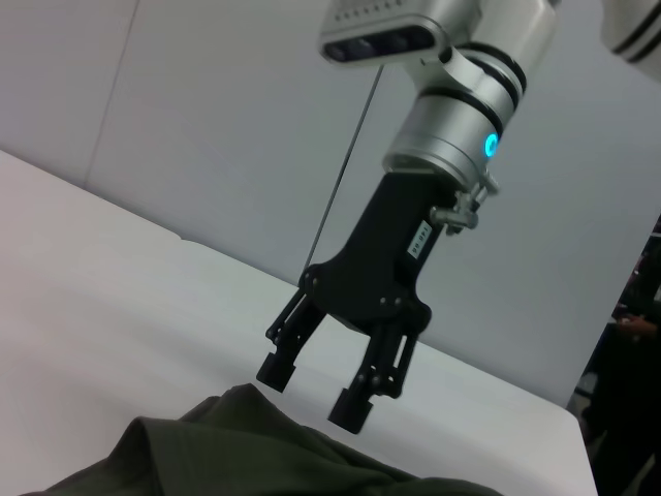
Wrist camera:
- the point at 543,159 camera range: 80.4cm
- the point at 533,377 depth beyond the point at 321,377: 22.7cm
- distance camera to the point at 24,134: 100.3cm
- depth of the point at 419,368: 75.4cm
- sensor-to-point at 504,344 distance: 84.8cm
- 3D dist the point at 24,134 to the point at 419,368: 71.6cm
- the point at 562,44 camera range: 78.2cm
